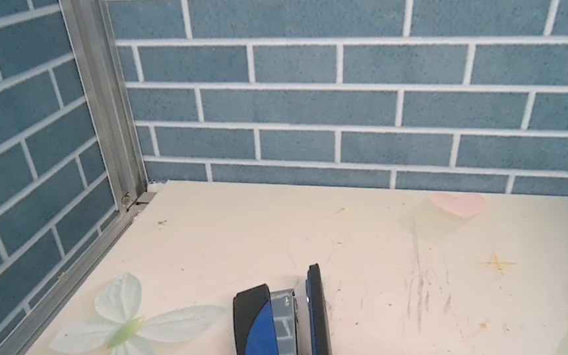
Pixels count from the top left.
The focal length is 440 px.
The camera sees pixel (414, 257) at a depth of 36.0 centimeters.
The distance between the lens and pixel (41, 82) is 43.2 centimeters.
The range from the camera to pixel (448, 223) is 39.9 centimeters.
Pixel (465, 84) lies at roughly 44.2 centimeters from the camera.
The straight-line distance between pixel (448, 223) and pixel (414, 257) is 6.2 centimeters.
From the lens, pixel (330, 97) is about 47.7 centimeters away.
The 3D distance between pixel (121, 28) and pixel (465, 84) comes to 35.9 centimeters.
